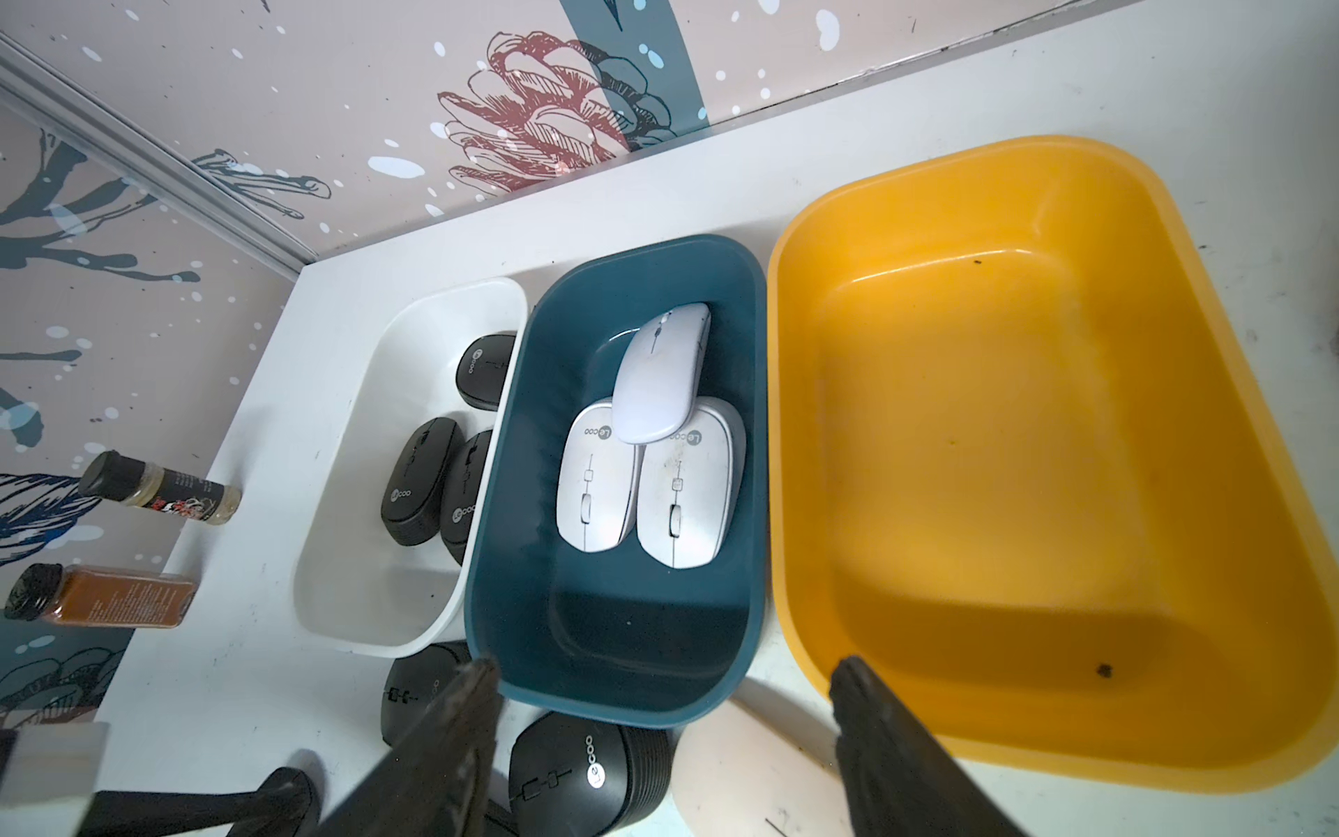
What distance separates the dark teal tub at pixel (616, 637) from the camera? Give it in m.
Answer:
0.279 m
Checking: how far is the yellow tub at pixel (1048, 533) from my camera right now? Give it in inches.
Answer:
8.6 in
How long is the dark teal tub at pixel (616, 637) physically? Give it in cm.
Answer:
24.8 cm
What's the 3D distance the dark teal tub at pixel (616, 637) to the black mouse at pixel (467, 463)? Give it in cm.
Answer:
16.5 cm
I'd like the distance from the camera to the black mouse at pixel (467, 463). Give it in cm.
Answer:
35.0 cm
